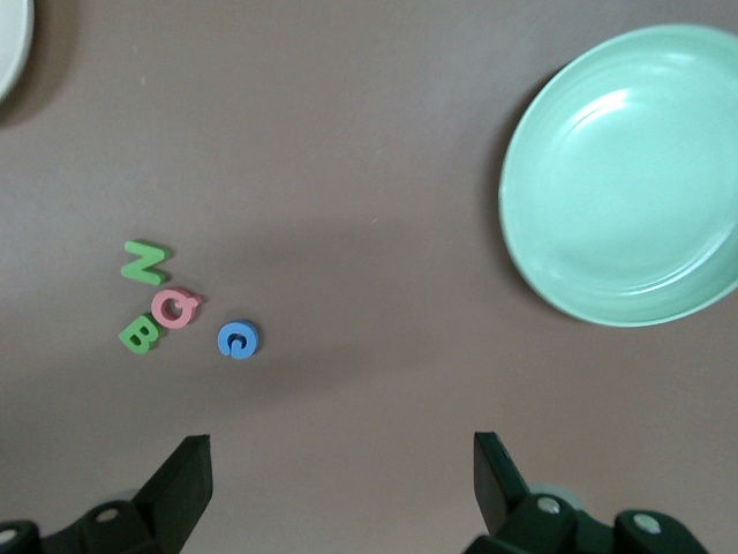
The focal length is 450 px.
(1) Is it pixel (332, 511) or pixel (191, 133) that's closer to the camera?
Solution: Closer: pixel (191, 133)
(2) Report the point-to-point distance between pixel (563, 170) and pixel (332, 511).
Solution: Close to 0.346 m.
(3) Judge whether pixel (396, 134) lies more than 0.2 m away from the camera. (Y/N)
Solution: Y.
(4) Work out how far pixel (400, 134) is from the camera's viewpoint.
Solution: Somewhere near 0.320 m.
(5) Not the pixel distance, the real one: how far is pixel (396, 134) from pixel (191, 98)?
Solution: That's roughly 0.149 m.
